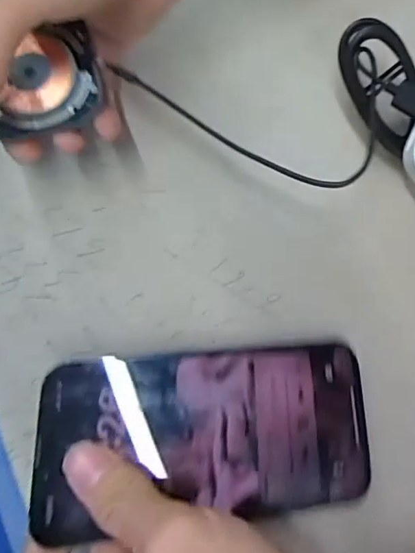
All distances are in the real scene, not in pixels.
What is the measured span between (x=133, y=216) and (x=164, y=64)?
9.0 cm

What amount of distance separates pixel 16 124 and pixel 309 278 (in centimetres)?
16.6

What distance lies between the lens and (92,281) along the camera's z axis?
0.291 m

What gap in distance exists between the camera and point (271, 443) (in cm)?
24.9

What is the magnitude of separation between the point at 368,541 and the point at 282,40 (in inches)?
10.52

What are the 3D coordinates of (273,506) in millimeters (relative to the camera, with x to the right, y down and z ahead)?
(32, 98, 247)

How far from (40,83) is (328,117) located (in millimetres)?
150

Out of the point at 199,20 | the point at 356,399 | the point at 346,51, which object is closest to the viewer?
the point at 346,51

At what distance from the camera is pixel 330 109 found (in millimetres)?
265

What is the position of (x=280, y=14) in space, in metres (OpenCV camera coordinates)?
(0.043, -0.159, 0.277)

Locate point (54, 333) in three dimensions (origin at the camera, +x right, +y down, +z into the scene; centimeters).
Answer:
(-7.7, 2.5, 29.3)

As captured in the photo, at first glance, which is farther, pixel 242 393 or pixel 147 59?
pixel 147 59

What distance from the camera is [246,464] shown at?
0.809ft

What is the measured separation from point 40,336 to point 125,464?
3.58 inches

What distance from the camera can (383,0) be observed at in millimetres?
259

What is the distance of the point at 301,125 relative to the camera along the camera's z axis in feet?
0.882

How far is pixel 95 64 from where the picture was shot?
243 millimetres

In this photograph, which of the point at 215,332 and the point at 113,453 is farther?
the point at 215,332

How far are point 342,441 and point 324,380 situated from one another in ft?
0.092

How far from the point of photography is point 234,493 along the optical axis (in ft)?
0.805

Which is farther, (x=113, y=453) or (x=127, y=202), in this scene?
(x=127, y=202)

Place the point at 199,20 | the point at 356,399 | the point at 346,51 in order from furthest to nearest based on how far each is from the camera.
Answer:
the point at 199,20 > the point at 356,399 > the point at 346,51

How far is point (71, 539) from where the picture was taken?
0.794 ft
